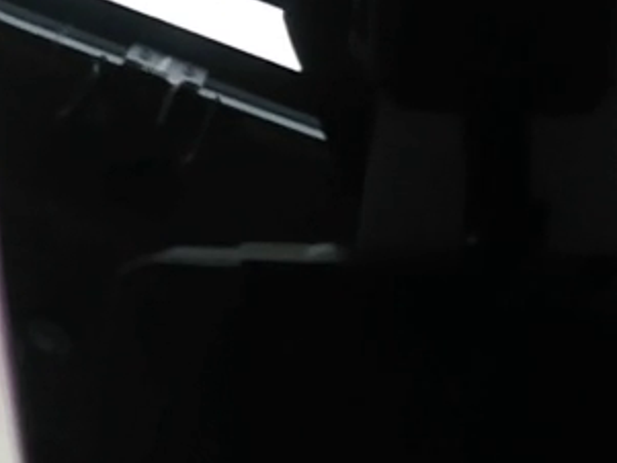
At what distance from the camera does pixel x=226, y=214 appear in millimeters? -> Approximately 112 mm.
What is the depth value of pixel x=162, y=101 in millimeters? -> Approximately 114 mm.
Work out how far pixel x=197, y=44 is from the camera's viewpoint. I need it in millimeters. -> Approximately 114 mm.
Between pixel x=62, y=189 and pixel x=148, y=89, how far is it in millimeters? -> Approximately 15 mm.
What's the distance from my viewpoint to pixel x=105, y=140 in millimeters? -> Approximately 114 mm.
Find the depth of pixel x=148, y=89. I need it in millimeters. -> Approximately 114 mm.
What distance is there between pixel x=162, y=101 and pixel x=105, y=140 in millimeters? -> Approximately 8 mm.
I want to know how far pixel x=62, y=189 is from the camera. I need it in millimeters. -> Approximately 115 mm.
